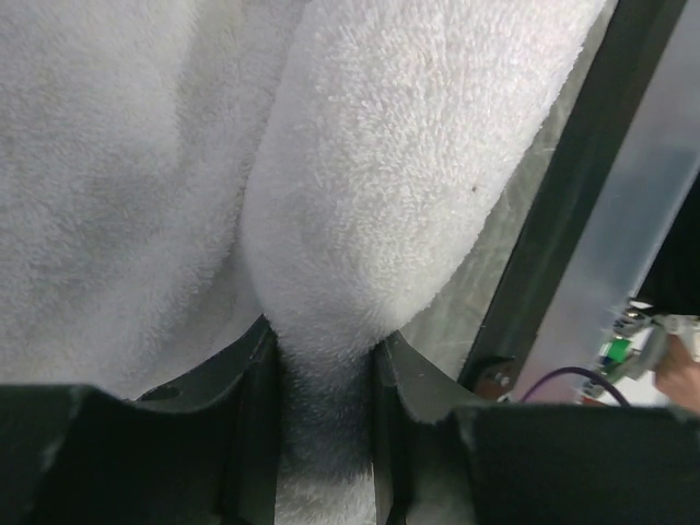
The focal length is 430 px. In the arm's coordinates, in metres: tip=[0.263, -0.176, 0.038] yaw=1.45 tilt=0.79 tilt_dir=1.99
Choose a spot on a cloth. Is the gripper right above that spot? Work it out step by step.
Cloth: pixel (375, 142)
Where the gripper would land: (275, 274)
Gap right in the image ≈ -0.002 m
Gap up in the image ≈ 0.063 m
Image right, in the arm's axes = (cos(yaw), sin(yaw)) = (cos(1.45), sin(1.45)) = (0.121, 0.993)
Image up, in the arm's axes = (-sin(yaw), cos(yaw)) = (-0.993, 0.121)
Move = gap right × image right + gap up × image up = -0.002 × (0.121, 0.993) + 0.063 × (-0.993, 0.121) = (-0.063, 0.006) m
Goal = tip + move = (0.263, -0.176) + (-0.063, 0.006) = (0.200, -0.170) m
Length of the move = √((-0.063)² + 0.006²) = 0.063 m
Lined up (within 0.02 m)? 0.063 ≥ 0.02, so no
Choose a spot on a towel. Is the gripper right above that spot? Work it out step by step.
Towel: pixel (411, 103)
Where the gripper would land: (275, 274)
Gap right in the image ≈ 0.007 m
Gap up in the image ≈ 0.072 m
Image right, in the arm's axes = (cos(yaw), sin(yaw)) = (cos(1.45), sin(1.45)) = (0.121, 0.993)
Image up, in the arm's axes = (-sin(yaw), cos(yaw)) = (-0.993, 0.121)
Move = gap right × image right + gap up × image up = 0.007 × (0.121, 0.993) + 0.072 × (-0.993, 0.121) = (-0.071, 0.016) m
Goal = tip + move = (0.263, -0.176) + (-0.071, 0.016) = (0.192, -0.160) m
Length of the move = √((-0.071)² + 0.016²) = 0.073 m
Lined up (within 0.02 m)? 0.073 ≥ 0.02, so no
